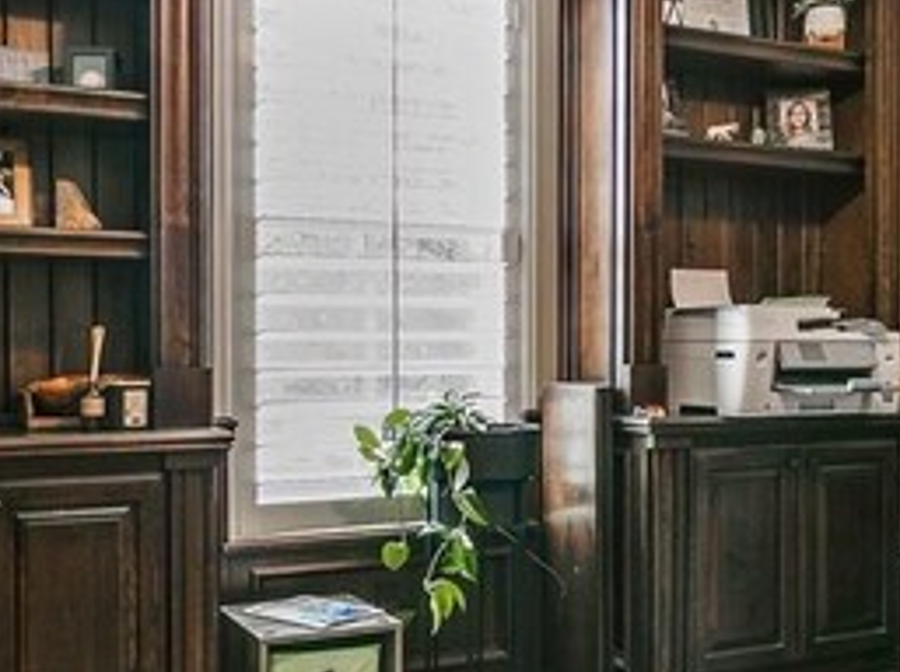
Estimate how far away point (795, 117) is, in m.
4.262
